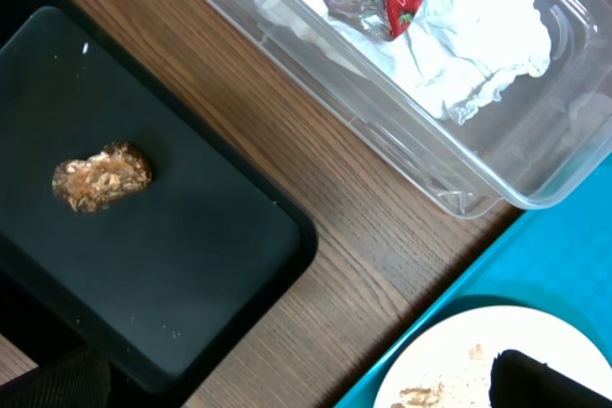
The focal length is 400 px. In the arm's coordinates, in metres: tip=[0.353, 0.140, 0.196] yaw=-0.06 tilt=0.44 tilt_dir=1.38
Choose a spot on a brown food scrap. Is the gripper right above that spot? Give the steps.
Brown food scrap: at (95, 181)
Where the gripper would land: (283, 263)
Offset right in the picture ≈ -0.129 m
Offset up in the picture ≈ 0.058 m
Picture right, in the arm's axes = (cos(yaw), sin(yaw)) = (cos(-0.06), sin(-0.06)) = (0.998, -0.060)
Picture up, in the arm's axes = (-sin(yaw), cos(yaw)) = (0.060, 0.998)
Move = offset right · picture right + offset up · picture up = -0.129 · (0.998, -0.060) + 0.058 · (0.060, 0.998) = (-0.125, 0.066) m
New position = tip + move = (0.353, 0.140) + (-0.125, 0.066) = (0.228, 0.206) m
Length of the move = √((-0.125)² + 0.066²) = 0.141 m
Lined up (within 0.02 m)? 0.141 ≥ 0.02, so no
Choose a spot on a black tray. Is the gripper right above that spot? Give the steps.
Black tray: at (150, 278)
Where the gripper would land: (283, 263)
Offset right in the picture ≈ -0.098 m
Offset up in the picture ≈ -0.012 m
Picture right, in the arm's axes = (cos(yaw), sin(yaw)) = (cos(-0.06), sin(-0.06)) = (0.998, -0.060)
Picture up, in the arm's axes = (-sin(yaw), cos(yaw)) = (0.060, 0.998)
Move = offset right · picture right + offset up · picture up = -0.098 · (0.998, -0.060) + (-0.012) · (0.060, 0.998) = (-0.099, -0.006) m
New position = tip + move = (0.353, 0.140) + (-0.099, -0.006) = (0.254, 0.134) m
Length of the move = √((-0.099)² + (-0.006)²) = 0.099 m
Lined up (within 0.02 m)? 0.099 ≥ 0.02, so no
